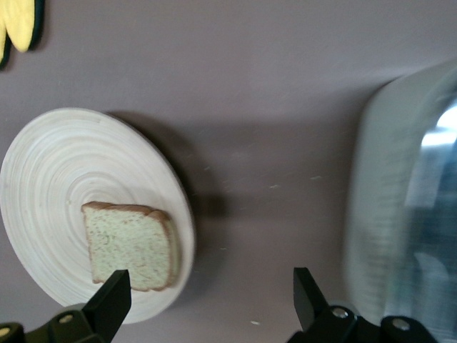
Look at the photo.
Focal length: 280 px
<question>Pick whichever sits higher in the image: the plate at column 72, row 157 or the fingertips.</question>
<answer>the plate at column 72, row 157</answer>
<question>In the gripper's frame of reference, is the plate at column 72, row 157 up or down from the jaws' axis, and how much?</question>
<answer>up by 55 millimeters</answer>
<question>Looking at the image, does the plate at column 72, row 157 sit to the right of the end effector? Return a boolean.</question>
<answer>false</answer>
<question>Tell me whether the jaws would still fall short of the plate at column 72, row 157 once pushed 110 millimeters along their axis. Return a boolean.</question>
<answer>true</answer>
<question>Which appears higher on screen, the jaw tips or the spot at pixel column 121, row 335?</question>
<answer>the jaw tips</answer>
